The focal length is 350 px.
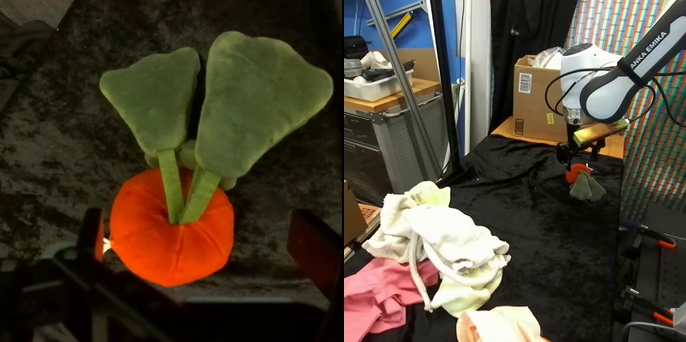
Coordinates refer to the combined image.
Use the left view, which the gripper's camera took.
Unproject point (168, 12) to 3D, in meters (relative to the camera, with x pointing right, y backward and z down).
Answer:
(-0.002, -0.226, -0.102)

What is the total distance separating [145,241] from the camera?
0.648 feet

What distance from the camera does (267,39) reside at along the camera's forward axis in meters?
0.191

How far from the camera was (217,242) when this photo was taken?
0.204 m

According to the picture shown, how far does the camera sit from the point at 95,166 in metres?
0.266

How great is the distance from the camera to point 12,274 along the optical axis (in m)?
0.097

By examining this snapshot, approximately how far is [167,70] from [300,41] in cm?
8.3

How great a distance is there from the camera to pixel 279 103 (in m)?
0.181

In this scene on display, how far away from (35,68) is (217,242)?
177 millimetres

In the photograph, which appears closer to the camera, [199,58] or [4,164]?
[199,58]

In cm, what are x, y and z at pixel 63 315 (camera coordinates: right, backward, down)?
(-3.6, -11.2, 4.8)

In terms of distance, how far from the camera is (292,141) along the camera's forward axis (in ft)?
0.794

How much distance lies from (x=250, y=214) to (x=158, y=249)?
0.304 feet

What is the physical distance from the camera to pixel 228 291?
286 millimetres

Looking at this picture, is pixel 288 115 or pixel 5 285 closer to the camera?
pixel 5 285

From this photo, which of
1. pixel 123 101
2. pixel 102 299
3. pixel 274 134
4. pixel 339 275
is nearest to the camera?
pixel 102 299

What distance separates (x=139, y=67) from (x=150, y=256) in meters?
0.117
